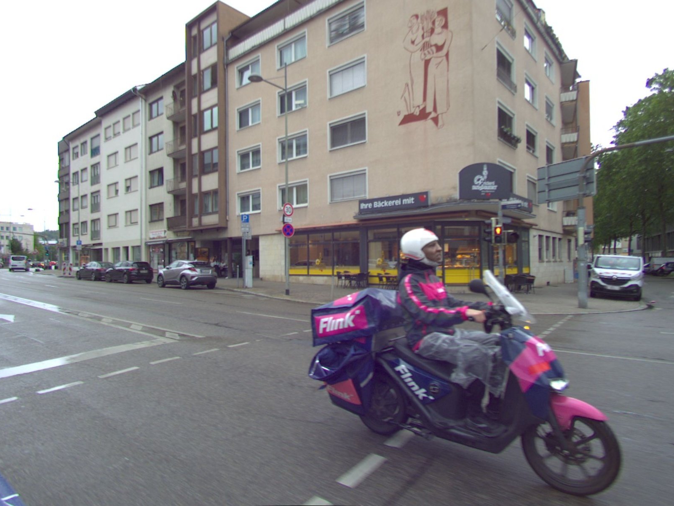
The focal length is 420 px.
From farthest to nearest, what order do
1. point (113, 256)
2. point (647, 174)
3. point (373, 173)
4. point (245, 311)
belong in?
point (647, 174)
point (113, 256)
point (373, 173)
point (245, 311)

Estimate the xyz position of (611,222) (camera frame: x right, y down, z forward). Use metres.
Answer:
(51.65, -5.52, 83.27)

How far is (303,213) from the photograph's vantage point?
24.0 meters

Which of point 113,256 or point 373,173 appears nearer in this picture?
point 373,173

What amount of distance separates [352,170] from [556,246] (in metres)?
16.2

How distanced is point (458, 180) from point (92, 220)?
4129 centimetres

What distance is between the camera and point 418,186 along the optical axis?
63.9 ft

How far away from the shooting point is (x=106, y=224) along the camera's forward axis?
41002mm

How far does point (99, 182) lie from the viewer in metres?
42.5

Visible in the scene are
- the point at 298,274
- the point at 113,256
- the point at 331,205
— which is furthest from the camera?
the point at 113,256

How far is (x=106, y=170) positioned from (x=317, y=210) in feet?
95.2

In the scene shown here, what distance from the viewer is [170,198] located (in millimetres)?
33387

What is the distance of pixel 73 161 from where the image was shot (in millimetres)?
47761

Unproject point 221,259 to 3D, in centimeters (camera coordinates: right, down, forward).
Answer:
(-936, 49, 3343)

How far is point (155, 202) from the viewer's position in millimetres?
35050

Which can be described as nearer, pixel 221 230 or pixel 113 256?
pixel 221 230

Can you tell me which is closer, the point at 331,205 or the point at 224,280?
the point at 331,205

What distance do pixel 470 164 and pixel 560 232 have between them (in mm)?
16567

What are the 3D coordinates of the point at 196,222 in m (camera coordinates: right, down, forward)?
(-10.41, -2.20, 30.45)

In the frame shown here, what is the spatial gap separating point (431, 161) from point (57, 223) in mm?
50318

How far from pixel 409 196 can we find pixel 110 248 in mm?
33716

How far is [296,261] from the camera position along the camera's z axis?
30.8m

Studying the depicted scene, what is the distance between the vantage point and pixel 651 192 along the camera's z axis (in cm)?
5324
